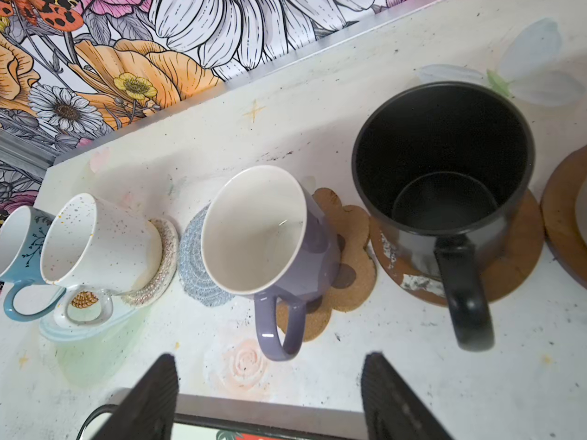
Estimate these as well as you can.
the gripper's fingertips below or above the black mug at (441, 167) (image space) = below
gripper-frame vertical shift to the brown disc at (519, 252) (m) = down by 0.035
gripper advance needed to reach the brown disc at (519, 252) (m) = 0.100
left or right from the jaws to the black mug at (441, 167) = right
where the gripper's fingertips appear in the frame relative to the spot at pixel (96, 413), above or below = above
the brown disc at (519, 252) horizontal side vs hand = right
